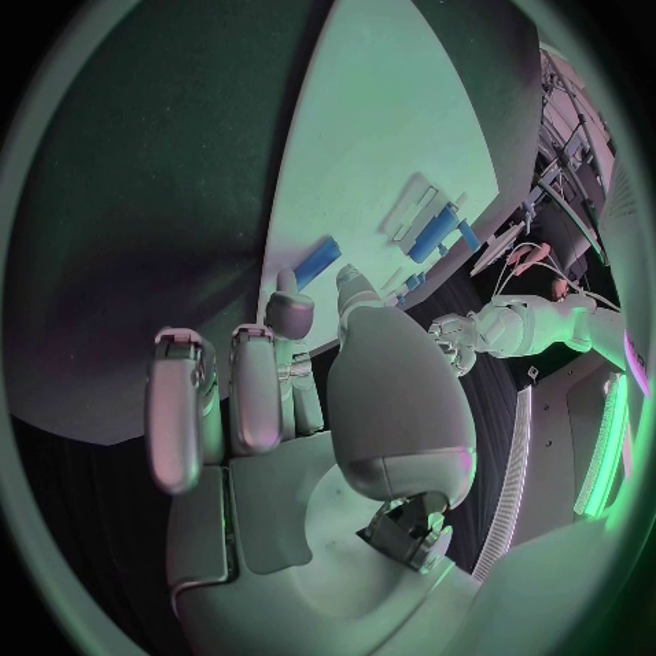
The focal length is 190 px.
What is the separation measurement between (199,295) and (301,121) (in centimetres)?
10.8

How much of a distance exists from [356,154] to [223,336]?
0.555 ft

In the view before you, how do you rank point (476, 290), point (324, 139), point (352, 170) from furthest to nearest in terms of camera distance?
point (476, 290), point (352, 170), point (324, 139)

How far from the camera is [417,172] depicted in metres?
0.117

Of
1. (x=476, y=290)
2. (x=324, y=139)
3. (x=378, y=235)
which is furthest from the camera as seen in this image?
(x=476, y=290)

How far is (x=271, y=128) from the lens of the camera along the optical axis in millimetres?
60

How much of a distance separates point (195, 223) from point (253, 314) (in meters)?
0.099

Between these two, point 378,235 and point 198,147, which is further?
point 378,235

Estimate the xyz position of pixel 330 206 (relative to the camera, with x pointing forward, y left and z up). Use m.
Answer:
(0.110, -0.002, 0.063)

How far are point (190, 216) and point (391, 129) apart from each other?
117 millimetres

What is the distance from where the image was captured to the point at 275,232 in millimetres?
104

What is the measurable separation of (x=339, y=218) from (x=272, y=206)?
0.168ft

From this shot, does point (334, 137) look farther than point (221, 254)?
No

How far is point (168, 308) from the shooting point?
9.9cm

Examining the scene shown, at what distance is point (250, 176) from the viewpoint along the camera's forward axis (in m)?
0.073

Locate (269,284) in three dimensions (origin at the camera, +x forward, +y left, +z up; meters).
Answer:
(0.140, 0.046, 0.027)

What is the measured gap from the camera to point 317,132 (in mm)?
68

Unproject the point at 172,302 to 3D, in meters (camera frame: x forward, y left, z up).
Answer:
(0.098, 0.106, 0.014)

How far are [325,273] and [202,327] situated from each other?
0.391ft

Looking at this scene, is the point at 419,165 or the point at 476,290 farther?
the point at 476,290

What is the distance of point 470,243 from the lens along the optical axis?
21.6cm

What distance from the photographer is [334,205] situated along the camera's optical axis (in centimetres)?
11.0

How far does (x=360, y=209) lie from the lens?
125mm
